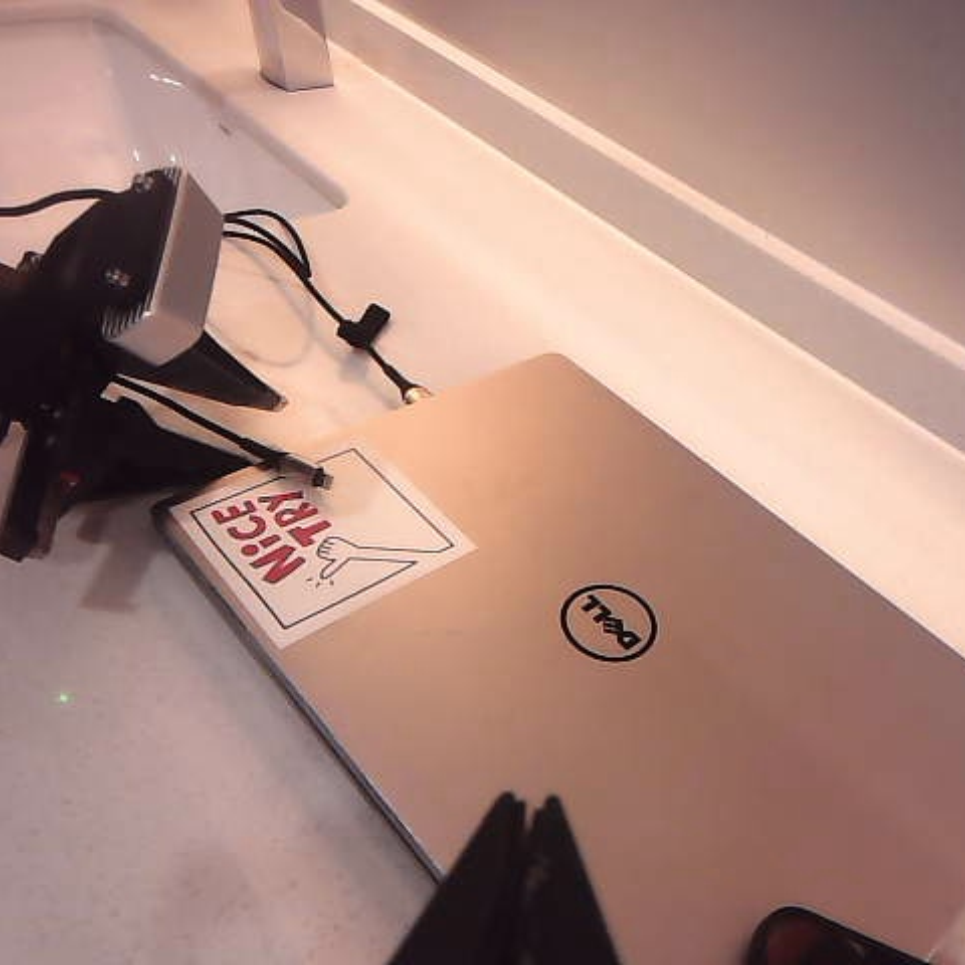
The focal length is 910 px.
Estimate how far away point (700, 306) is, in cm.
62.1
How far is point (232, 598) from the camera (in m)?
0.353
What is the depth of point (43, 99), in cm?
68.4
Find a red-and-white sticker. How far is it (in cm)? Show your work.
Pixel: (306, 553)
Edge pixels: (224, 580), (412, 485)
Size in pixels = √((412 - 224)² + (580 - 485)²) = 211 px
Actual size ≈ 8.9 cm
Depth = focal length × actual size / size in pixels = 910 × 8.9 / 211 = 38.4 cm
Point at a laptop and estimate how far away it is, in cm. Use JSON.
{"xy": [529, 602], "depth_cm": 37.7}
